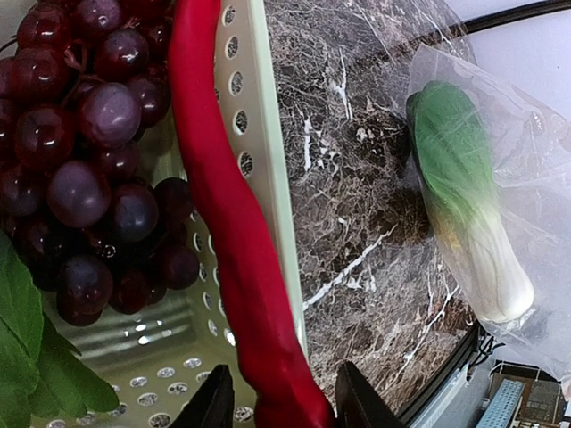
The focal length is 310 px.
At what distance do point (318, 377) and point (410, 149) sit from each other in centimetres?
24.6

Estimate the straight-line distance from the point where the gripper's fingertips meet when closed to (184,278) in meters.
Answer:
0.059

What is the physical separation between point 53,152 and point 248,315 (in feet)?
0.243

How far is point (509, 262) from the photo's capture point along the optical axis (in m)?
0.199

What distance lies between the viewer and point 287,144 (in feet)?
0.677

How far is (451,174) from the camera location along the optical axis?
22.7 cm

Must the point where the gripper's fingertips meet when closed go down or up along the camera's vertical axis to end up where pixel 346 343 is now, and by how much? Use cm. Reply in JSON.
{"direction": "down", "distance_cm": 5.6}

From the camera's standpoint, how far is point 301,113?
0.705 ft

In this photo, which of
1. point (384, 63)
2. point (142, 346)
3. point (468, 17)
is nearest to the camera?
point (142, 346)

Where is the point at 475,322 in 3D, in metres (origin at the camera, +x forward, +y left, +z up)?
(0.502, -0.400, -0.216)

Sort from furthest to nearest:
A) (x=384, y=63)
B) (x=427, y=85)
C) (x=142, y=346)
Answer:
(x=384, y=63) → (x=427, y=85) → (x=142, y=346)

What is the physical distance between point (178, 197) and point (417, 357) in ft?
1.155

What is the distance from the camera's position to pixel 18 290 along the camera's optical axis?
7.1 centimetres

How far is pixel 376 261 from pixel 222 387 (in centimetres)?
22.0

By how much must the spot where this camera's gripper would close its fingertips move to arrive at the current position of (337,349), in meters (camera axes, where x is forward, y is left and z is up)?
(0.143, -0.047, -0.058)

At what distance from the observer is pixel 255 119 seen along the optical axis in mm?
96

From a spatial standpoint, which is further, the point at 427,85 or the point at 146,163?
the point at 427,85

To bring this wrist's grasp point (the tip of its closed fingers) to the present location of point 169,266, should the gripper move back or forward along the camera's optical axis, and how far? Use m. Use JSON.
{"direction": "forward", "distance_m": 0.028}

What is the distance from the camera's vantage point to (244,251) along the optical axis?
0.279 feet

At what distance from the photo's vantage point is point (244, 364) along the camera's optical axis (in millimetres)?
83

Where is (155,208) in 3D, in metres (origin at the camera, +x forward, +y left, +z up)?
(0.099, 0.042, 0.002)

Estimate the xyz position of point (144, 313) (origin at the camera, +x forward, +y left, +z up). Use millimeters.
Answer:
(141, 69, -50)

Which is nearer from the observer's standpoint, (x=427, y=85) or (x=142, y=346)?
(x=142, y=346)

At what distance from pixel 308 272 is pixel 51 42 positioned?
0.657ft

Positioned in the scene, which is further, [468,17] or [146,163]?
[468,17]

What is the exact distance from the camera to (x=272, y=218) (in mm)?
96

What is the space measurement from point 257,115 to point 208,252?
0.217 ft
